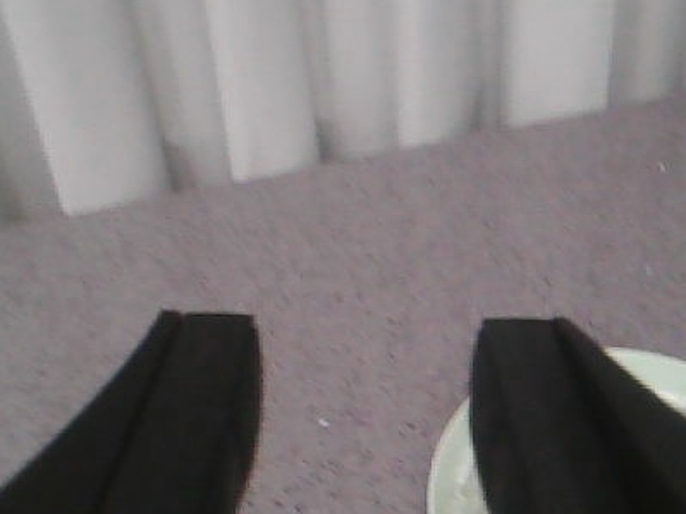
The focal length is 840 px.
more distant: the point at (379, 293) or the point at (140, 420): the point at (379, 293)
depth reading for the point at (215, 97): 65.3 cm
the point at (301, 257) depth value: 59.6 cm
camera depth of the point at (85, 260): 62.2 cm
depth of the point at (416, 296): 55.2 cm
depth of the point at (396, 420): 47.7 cm
